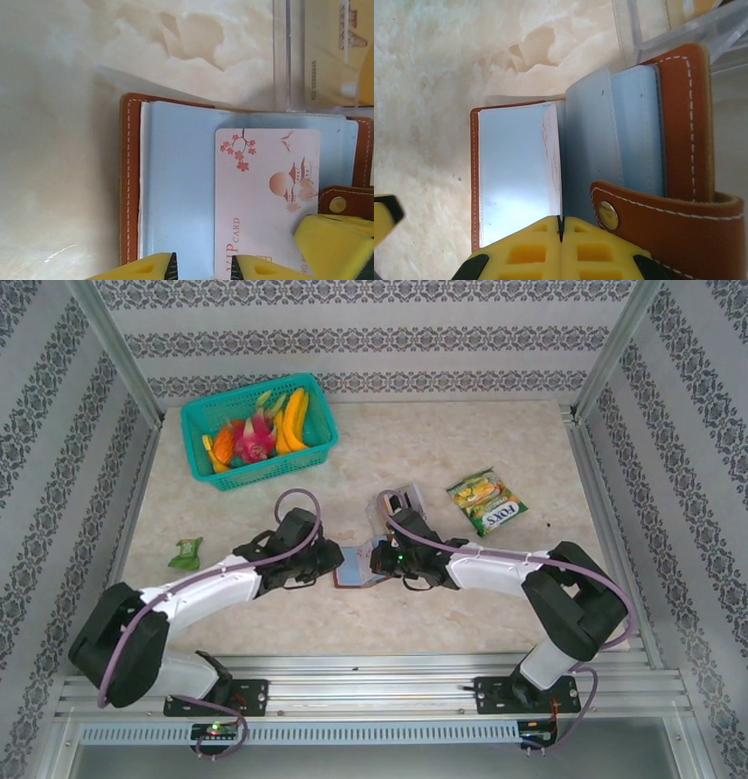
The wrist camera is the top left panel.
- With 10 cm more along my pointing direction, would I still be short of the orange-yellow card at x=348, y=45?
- yes
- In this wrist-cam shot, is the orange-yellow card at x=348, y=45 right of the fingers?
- yes
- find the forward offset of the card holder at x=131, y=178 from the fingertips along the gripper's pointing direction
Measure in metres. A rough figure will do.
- 0.05 m
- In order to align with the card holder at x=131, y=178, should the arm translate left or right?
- left
